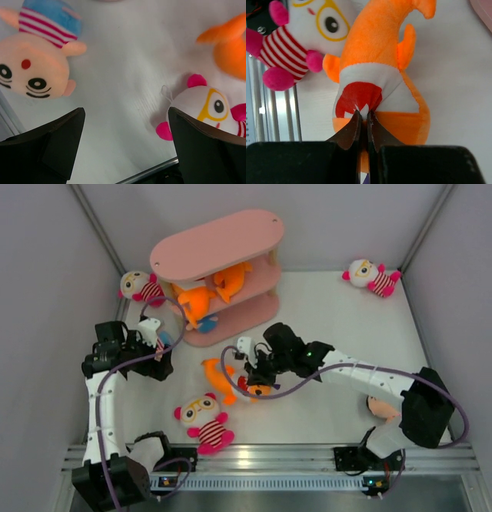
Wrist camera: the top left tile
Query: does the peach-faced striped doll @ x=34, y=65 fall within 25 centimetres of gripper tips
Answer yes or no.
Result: yes
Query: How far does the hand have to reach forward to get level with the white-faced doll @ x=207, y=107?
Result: approximately 5.6 centimetres
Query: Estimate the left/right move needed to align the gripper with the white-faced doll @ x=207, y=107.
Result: right: 13.1 centimetres
